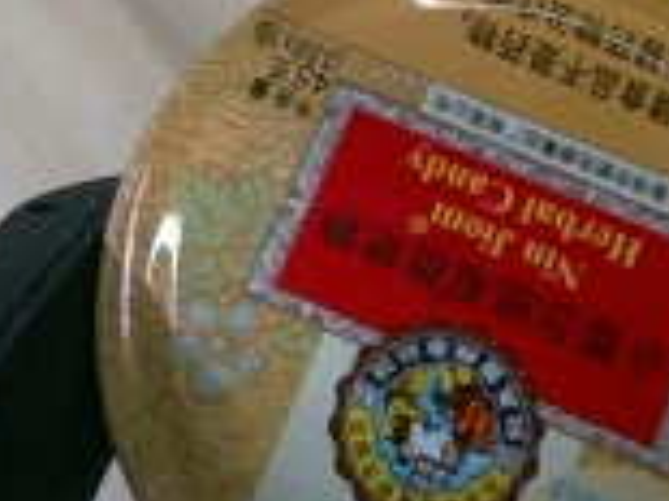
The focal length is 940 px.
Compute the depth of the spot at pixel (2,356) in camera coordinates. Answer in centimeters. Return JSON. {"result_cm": 6.8}
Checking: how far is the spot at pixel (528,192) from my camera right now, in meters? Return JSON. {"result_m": 0.078}
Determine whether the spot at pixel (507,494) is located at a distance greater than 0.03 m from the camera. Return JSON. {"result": true}
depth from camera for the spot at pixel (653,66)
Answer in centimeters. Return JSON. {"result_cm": 7.8}
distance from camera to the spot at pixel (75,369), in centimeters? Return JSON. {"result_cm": 8.2}
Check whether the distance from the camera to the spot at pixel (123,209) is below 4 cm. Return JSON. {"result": false}
